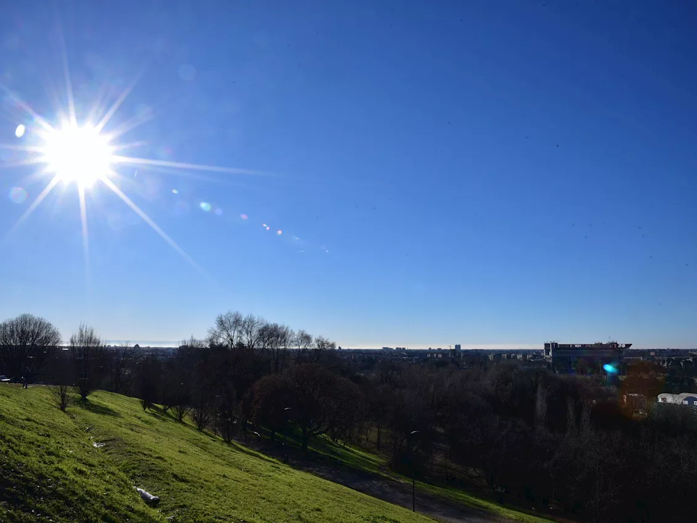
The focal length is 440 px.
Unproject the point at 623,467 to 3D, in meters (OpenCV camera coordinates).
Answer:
(26.34, 19.87, 42.36)

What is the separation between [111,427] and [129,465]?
8.07 m

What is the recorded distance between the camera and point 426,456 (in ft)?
166

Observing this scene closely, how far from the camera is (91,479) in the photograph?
492 inches

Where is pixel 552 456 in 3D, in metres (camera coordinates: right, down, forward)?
(22.02, 21.22, 47.72)

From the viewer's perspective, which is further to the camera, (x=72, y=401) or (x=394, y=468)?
(x=394, y=468)

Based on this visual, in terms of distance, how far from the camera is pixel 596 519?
36522 mm

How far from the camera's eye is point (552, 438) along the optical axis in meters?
50.8

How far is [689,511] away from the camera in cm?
3801

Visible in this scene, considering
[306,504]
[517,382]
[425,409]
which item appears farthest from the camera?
[517,382]

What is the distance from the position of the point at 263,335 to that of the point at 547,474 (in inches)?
1782

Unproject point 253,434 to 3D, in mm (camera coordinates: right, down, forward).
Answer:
(-9815, 17927, 45148)

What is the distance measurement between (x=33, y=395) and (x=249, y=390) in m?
24.6

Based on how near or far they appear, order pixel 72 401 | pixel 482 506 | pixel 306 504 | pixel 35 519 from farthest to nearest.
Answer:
pixel 482 506, pixel 72 401, pixel 306 504, pixel 35 519

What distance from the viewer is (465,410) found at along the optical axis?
6120 cm

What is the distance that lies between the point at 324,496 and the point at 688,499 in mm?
36651

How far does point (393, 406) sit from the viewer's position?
187 ft

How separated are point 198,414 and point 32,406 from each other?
18.7 metres

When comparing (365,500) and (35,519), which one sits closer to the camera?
(35,519)

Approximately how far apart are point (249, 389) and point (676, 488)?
41.9 m

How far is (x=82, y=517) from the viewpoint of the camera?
10.2m

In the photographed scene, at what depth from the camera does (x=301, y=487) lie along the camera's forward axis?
21.4 m
